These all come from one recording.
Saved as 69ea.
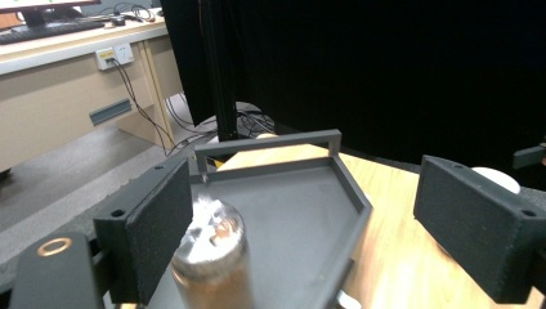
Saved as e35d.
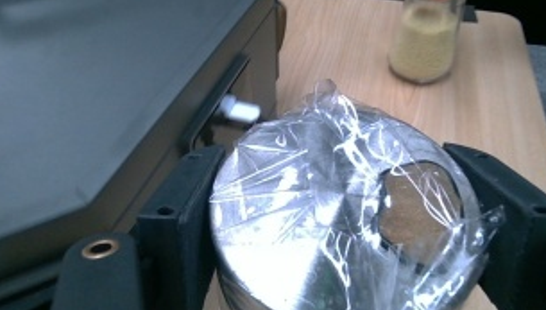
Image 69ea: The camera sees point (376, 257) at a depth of 1.6 feet.
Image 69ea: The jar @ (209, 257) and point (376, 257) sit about 1.1 feet from each other.
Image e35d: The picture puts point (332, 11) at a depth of 2.2 feet.
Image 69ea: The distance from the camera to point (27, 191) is 5.6 feet.
